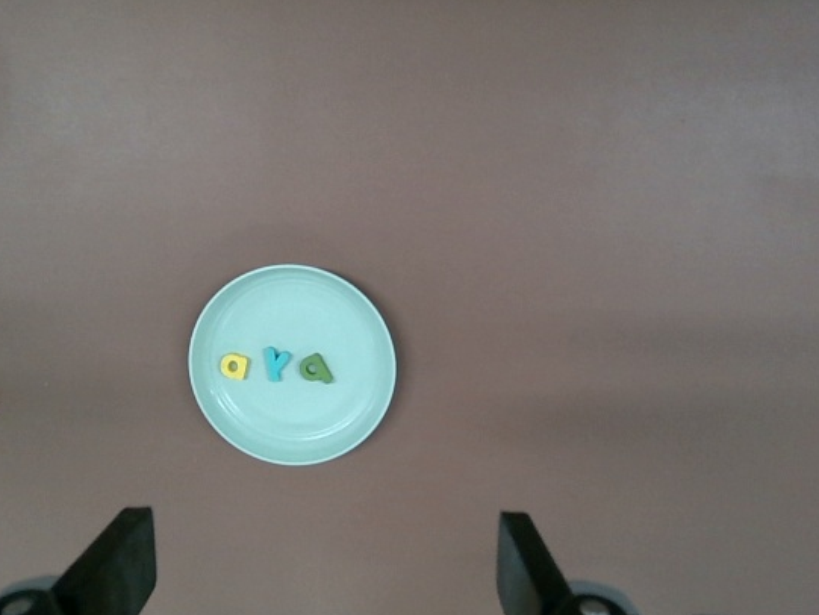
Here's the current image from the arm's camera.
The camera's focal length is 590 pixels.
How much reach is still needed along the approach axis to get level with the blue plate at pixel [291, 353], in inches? The blue plate at pixel [291, 353] is 16.2 inches ahead.
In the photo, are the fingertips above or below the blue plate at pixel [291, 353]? The fingertips appear below the blue plate at pixel [291, 353] in the photo.
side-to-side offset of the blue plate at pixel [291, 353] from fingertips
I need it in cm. Estimate: 6.2 centimetres to the left.
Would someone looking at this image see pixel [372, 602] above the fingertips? No.
